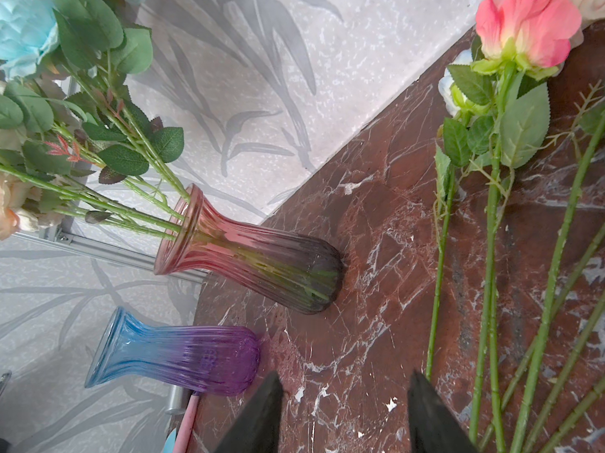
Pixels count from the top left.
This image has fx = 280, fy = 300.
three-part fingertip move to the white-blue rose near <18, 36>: 9.5 inches left / 4.4 inches up / 7.0 inches forward.
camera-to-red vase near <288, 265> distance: 14.1 inches.
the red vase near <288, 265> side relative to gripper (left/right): Left.
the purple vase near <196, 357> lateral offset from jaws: 9.1 inches left.
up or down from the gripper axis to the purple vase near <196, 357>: Down.
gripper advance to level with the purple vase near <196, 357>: 9.6 inches.
